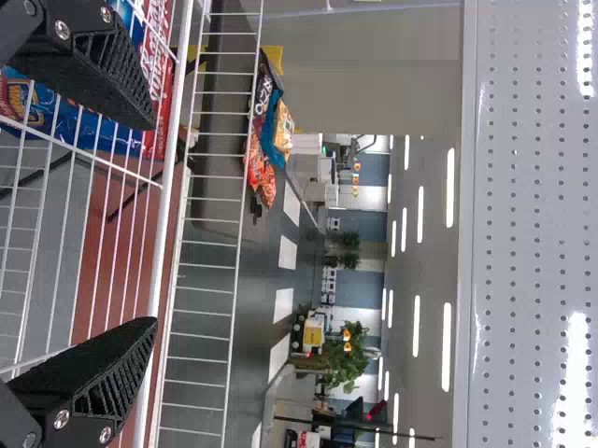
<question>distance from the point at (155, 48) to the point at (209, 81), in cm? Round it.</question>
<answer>66 cm</answer>
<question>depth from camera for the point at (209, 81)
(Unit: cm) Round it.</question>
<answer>105 cm</answer>
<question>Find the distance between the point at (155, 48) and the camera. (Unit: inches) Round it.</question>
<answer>17 in</answer>
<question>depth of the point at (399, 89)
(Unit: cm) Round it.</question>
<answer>174 cm</answer>
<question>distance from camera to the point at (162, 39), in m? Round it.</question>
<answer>0.43 m</answer>
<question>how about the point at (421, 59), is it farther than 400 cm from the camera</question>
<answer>no</answer>
